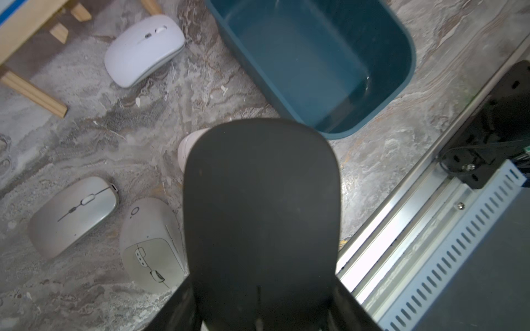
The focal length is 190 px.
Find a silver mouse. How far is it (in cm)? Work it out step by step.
Pixel: (73, 215)
Opposite edges: (56, 194), (87, 232)
Apparent size = √((87 − 56)² + (232 − 194)²) = 49 px
Physical size ≈ 5.7 cm
Depth = focal length × physical size ÷ apparent size = 190 × 5.7 ÷ 49 = 22.1 cm
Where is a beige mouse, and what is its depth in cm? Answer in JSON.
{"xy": [152, 243], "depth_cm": 20.7}
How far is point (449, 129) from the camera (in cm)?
26.7
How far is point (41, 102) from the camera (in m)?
0.222
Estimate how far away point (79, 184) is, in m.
0.226
